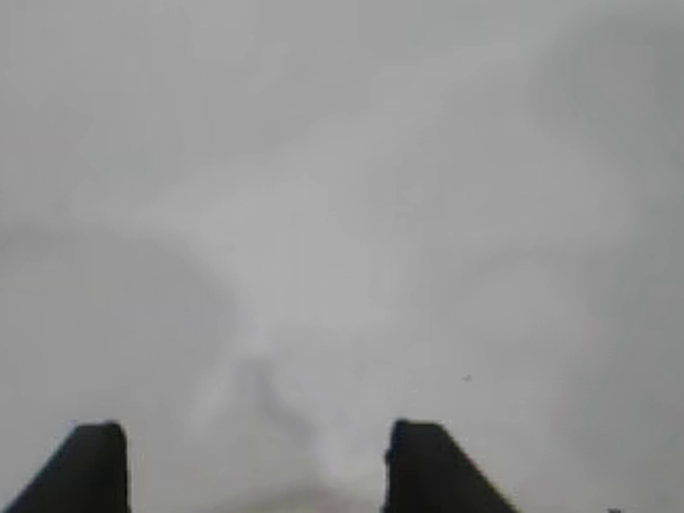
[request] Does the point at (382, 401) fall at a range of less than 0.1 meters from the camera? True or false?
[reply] False
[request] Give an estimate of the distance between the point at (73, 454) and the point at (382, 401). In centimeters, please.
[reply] Just about 15.6 centimeters.
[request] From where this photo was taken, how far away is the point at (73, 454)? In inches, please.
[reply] 4.3 inches.
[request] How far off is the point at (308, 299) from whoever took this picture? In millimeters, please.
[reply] Depth: 261 millimeters.
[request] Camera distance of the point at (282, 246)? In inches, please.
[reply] It's 10.3 inches away.
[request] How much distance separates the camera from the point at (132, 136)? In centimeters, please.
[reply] I'd say 26.2 centimeters.
